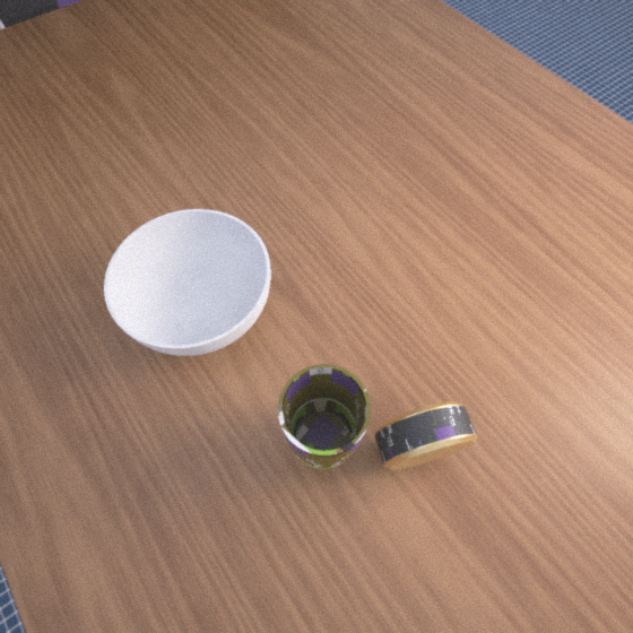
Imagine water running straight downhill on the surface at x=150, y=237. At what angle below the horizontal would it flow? 79°
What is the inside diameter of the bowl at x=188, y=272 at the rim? 156 millimetres
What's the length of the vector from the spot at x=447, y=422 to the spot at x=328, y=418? 126 millimetres
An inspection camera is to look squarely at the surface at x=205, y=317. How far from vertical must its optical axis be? 0°
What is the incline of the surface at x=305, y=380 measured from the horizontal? 89°
